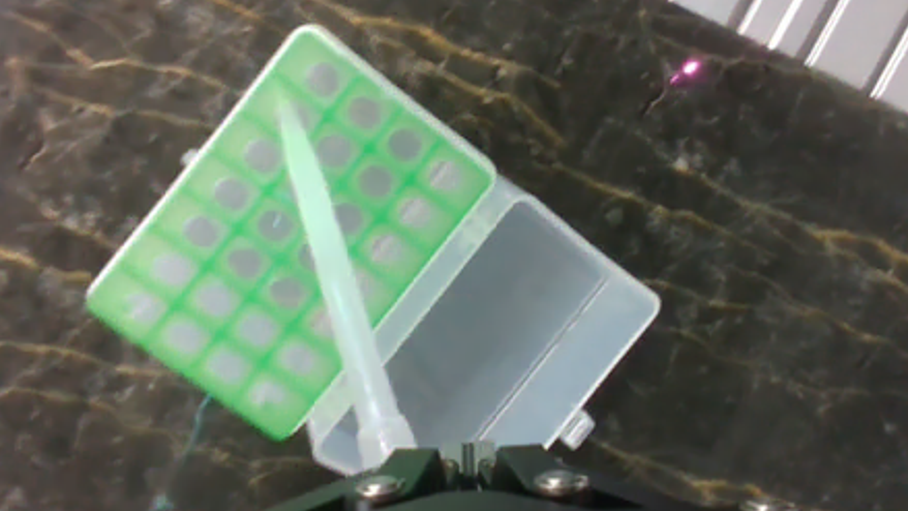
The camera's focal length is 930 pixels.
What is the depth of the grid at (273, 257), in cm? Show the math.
True span: about 12.5 cm
Endpoints: (181, 373), (403, 95)
Span in pixels = sqrt((403 - 181)^2 + (373 - 95)^2) = 356 px
Depth = focal length * true span / span in pixels = 930 * 12.5 / 356 = 32.7 cm
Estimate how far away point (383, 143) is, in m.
0.322
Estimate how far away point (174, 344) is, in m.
0.328
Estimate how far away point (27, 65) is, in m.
0.431
